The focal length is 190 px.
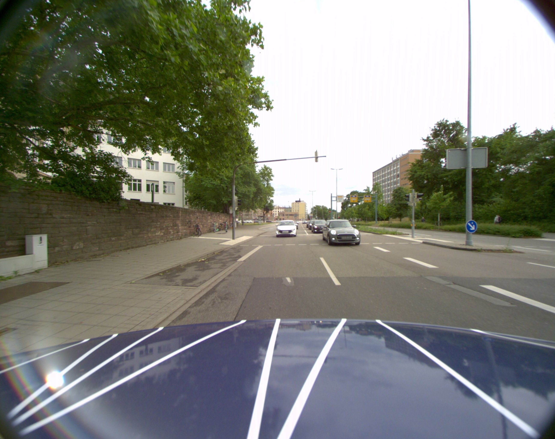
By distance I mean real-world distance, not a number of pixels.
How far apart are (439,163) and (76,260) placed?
46.6m

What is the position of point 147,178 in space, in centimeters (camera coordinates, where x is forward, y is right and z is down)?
(3057, -2056, -683)

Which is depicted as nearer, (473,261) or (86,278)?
(86,278)

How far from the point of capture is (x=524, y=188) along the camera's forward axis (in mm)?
21930

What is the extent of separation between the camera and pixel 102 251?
7643 millimetres

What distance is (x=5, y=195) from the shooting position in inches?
194

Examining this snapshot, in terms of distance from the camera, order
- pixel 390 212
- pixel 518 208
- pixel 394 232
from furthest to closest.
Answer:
pixel 390 212
pixel 518 208
pixel 394 232

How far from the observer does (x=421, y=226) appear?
28.6 metres

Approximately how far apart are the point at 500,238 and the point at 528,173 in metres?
8.20

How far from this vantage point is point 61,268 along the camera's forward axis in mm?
6005

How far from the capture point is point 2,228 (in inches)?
192

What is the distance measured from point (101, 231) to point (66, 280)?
314 cm

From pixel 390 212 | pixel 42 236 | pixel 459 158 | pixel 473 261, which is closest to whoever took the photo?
pixel 42 236

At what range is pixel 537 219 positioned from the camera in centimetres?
2080

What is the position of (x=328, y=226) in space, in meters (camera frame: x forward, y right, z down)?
(12.46, 3.22, 0.31)

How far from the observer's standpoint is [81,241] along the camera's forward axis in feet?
22.4

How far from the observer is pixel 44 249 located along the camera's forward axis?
5.51 m

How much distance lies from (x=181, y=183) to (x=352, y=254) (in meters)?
32.3

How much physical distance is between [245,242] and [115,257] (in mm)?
8080

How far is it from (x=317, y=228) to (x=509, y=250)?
13112mm

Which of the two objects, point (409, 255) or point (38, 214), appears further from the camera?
point (409, 255)

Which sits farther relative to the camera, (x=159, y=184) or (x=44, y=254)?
(x=159, y=184)

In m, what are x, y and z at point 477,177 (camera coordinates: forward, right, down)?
(28.59, 29.22, -6.52)
